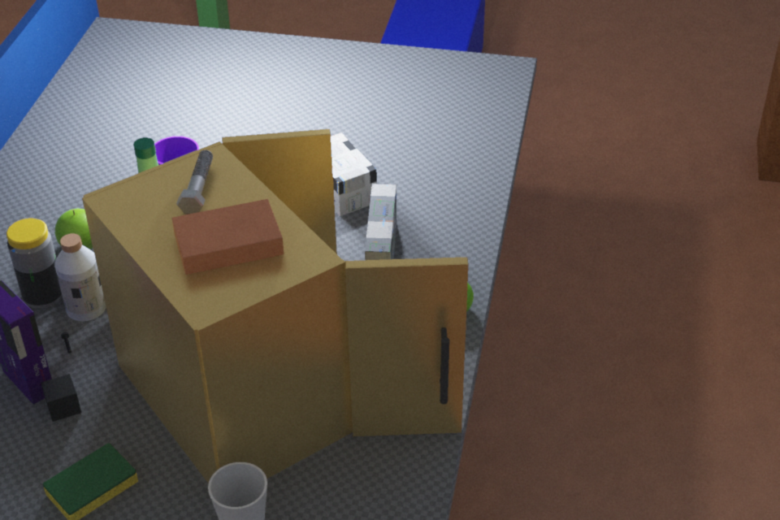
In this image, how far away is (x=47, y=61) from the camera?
2.432m

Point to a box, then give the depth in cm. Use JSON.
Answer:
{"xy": [227, 236], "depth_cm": 154.7}

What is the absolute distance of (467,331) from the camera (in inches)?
75.43

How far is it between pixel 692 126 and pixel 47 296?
2092 mm

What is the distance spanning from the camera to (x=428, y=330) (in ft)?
5.322

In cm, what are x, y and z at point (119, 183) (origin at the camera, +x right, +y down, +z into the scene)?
(-36.5, -10.4, 167.9)

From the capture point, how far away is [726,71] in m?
3.665

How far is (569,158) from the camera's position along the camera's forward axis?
3352mm

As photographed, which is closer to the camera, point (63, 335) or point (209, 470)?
point (209, 470)

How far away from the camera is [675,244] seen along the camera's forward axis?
10.106 ft

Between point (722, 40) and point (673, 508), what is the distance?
5.966ft

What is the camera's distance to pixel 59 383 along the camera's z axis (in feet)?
5.852

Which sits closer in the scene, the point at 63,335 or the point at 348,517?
the point at 348,517

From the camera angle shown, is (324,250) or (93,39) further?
(93,39)

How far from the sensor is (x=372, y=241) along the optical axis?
1950 mm

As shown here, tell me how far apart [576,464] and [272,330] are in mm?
1198

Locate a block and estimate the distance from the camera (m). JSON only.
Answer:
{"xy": [61, 397], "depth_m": 1.764}

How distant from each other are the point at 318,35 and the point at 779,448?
1957mm

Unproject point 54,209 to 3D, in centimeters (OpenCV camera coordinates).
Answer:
(-58.2, -8.8, 215.3)
